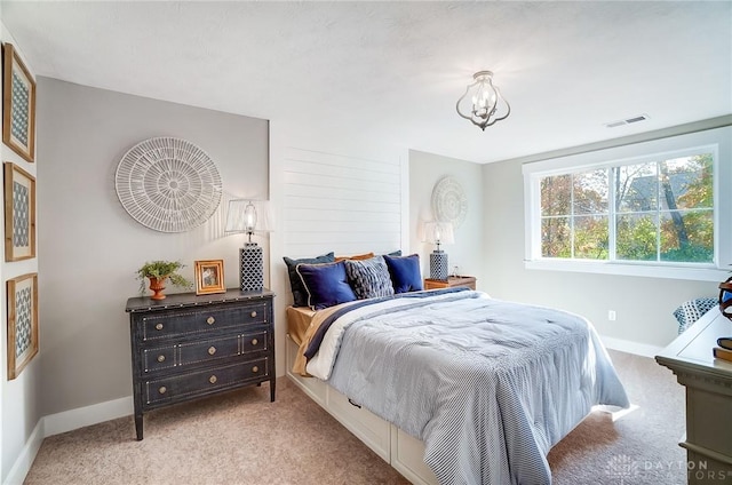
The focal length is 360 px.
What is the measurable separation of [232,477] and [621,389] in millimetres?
2497

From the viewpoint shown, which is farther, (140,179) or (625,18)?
(140,179)

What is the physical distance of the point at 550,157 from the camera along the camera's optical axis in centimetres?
445

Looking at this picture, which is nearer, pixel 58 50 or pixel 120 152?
pixel 58 50

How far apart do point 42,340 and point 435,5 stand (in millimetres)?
3041

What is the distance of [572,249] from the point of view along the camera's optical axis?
4.45 metres

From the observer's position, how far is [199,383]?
2.43 meters

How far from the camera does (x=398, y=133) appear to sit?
12.0ft

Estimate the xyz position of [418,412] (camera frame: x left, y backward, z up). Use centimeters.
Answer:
(-25, -171, -82)

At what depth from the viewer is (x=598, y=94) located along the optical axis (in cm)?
269

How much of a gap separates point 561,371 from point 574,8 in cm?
184

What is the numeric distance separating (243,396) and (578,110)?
12.0 ft

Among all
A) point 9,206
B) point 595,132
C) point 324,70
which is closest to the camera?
point 9,206

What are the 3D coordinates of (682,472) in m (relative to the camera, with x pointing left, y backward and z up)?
(-1.68, -1.88, -1.22)

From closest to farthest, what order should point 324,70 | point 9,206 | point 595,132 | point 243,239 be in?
point 9,206 < point 324,70 < point 243,239 < point 595,132

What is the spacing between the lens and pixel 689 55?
2137 mm

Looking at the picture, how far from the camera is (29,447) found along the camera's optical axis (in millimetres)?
1998

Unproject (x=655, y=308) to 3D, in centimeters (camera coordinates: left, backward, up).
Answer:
(-300, -368, -68)

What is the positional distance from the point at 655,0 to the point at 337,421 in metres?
2.92

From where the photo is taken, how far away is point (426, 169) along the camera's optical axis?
4465 millimetres

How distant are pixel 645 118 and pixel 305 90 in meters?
3.06

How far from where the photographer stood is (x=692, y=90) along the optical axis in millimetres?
2658

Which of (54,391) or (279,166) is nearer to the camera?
(54,391)
